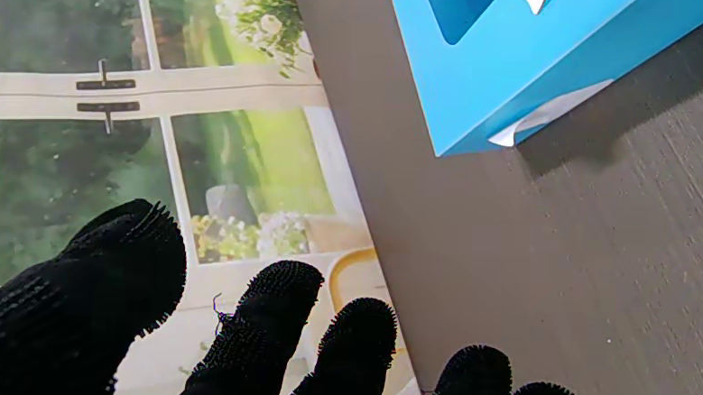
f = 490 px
Work out how far the surface at <641, 282> is from the surface at <50, 306>. Answer in centimeters.
Answer:
about 28.5cm
Looking at this photo, would you say the surface at <50, 306> is nearer to the camera than the surface at <624, 270>? (yes/no)
Answer:
yes
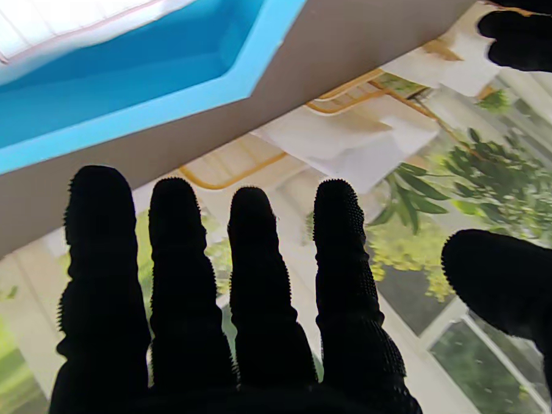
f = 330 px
Work out how far the surface at <59, 124> is from the surface at <79, 141>. Answer in centimeters.
Answer:
about 1.7cm
Looking at this photo, would you say the surface at <33, 156> is nearer to the camera than the surface at <238, 35>? (yes/no)
Answer:
yes
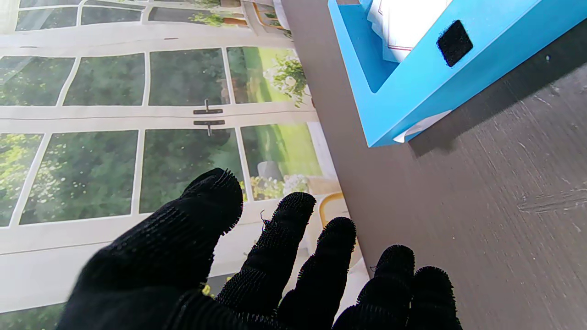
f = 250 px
Work out how far the surface at <138, 76> is from the surface at <70, 229>. Answer in centimeters.
Answer:
about 37.1cm
Looking at this photo, would you say the surface at <138, 76> is nearer to the camera than the surface at <194, 222>? (yes/no)
Answer:
no
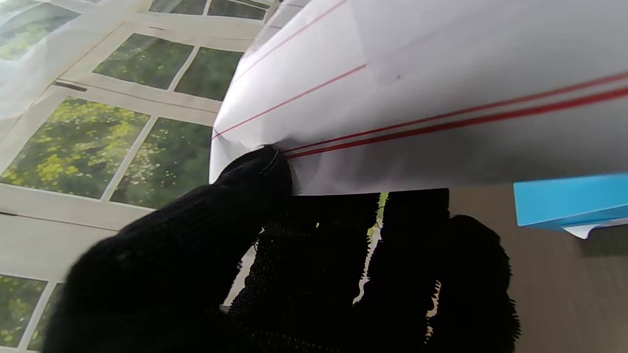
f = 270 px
Work out how far the surface at <170, 167> is from the surface at <50, 267>. Answer in centimeters.
Answer:
about 21.8cm
Looking at this photo, would you say the surface at <594, 241> is nearer to the camera than the surface at <80, 218>? (yes/no)
Answer:
yes
